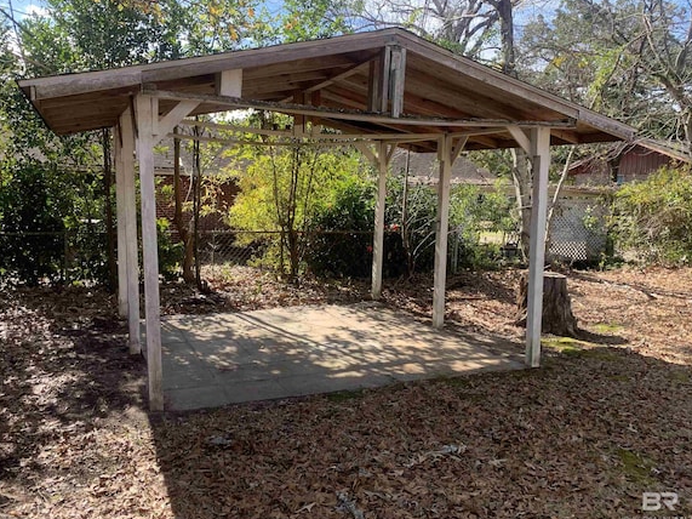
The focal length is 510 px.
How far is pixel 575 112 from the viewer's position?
4.71 metres

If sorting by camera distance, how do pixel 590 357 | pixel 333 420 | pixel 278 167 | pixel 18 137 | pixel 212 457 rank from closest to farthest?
pixel 212 457
pixel 333 420
pixel 590 357
pixel 18 137
pixel 278 167

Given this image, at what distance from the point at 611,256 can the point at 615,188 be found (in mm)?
1890

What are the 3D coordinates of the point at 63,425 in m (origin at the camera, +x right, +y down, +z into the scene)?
(-2.05, 1.20, 3.66)

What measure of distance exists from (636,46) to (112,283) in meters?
12.6

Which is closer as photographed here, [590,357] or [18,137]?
[590,357]

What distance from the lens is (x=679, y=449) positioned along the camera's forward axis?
3.52m

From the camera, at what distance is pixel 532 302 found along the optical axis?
16.9ft

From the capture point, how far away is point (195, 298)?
7.81 meters

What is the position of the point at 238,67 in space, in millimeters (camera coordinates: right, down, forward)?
(-773, -1375, 3612)

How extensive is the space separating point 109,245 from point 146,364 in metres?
3.38

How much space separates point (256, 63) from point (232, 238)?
745 cm

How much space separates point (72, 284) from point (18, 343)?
2631 millimetres

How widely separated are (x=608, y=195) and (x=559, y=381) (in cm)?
897

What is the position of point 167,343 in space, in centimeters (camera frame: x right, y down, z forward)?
(-199, 94, 565)

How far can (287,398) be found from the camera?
4.24 m

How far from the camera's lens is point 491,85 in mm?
4434

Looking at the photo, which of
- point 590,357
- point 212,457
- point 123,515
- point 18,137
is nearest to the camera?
point 123,515

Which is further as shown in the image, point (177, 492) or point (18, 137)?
point (18, 137)

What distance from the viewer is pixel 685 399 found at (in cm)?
441

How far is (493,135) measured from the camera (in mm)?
6176

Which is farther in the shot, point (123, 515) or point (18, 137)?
point (18, 137)

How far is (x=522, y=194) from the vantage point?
10.7 metres
